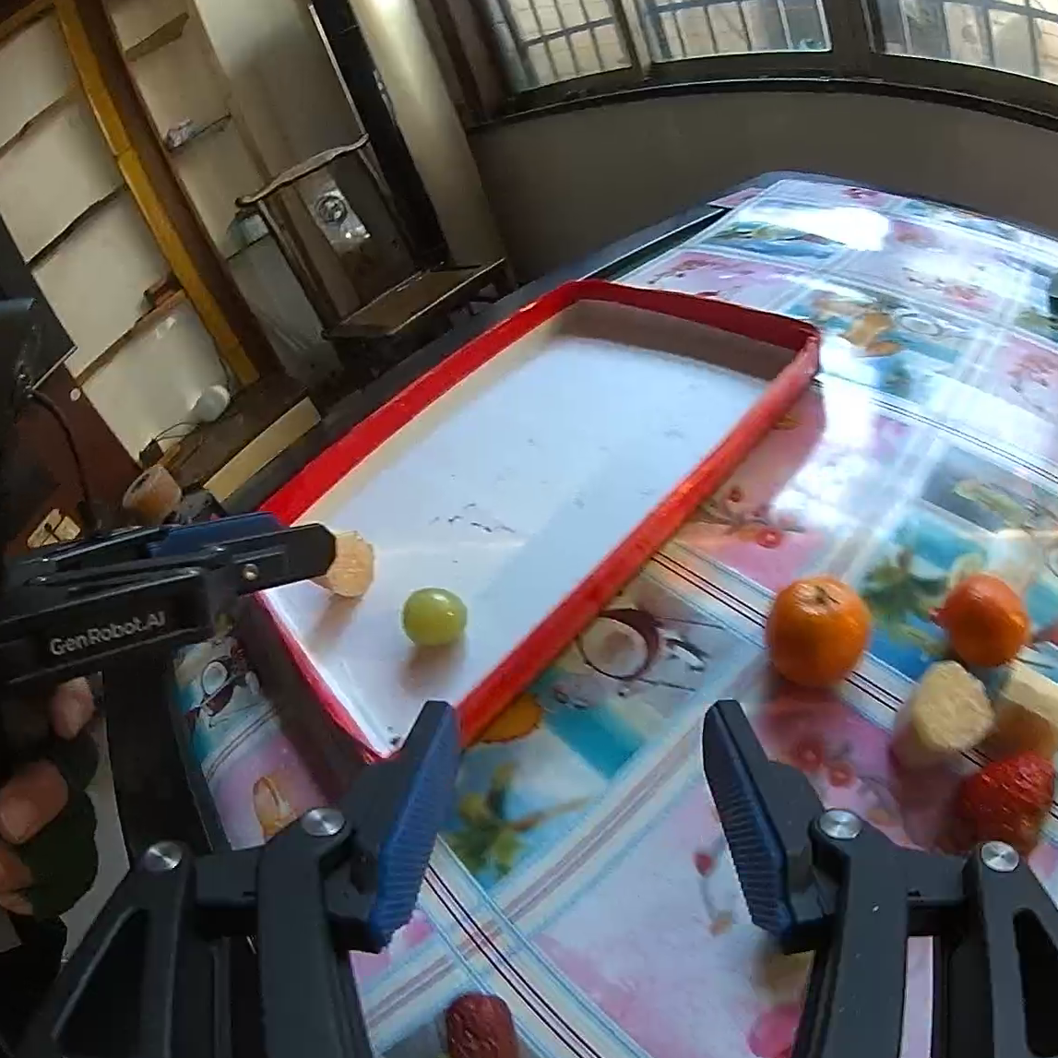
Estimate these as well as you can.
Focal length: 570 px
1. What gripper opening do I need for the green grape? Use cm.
2.5 cm
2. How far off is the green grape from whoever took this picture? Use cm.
21.2 cm
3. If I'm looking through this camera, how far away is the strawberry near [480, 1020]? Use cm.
11.7 cm
